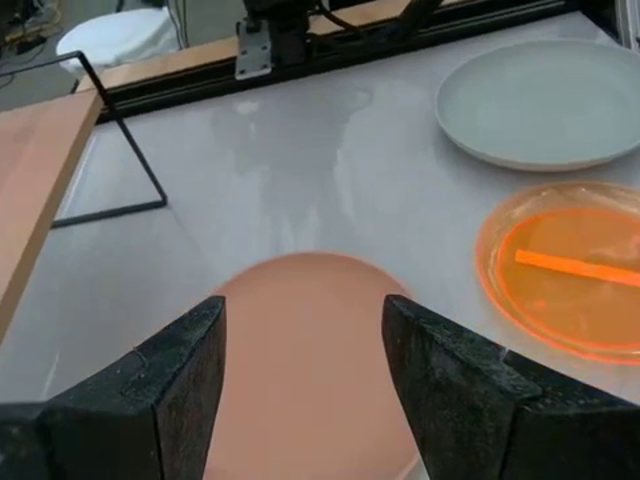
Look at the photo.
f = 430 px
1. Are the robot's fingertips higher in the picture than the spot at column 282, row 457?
yes
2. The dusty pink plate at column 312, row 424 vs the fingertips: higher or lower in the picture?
lower
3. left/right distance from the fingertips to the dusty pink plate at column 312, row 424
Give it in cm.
1.8 to the right
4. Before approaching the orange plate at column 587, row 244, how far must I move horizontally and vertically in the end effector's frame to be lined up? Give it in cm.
23.5 to the right, 5.9 down
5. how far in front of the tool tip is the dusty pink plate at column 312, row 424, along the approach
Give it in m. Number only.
0.147
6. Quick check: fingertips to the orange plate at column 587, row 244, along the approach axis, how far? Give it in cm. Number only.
21.9
